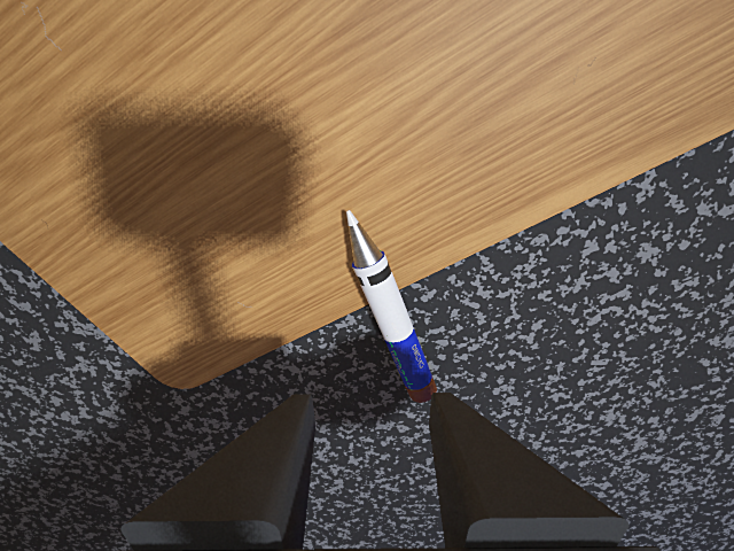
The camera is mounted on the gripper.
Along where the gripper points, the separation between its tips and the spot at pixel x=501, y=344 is 5.3 cm.
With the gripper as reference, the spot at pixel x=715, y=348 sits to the right.
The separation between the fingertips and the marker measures 4.1 cm.
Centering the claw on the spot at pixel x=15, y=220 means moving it 13.7 cm to the left and 4.1 cm up.
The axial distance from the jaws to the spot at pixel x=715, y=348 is 5.2 cm.
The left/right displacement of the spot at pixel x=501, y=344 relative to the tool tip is 6.1 cm to the right.
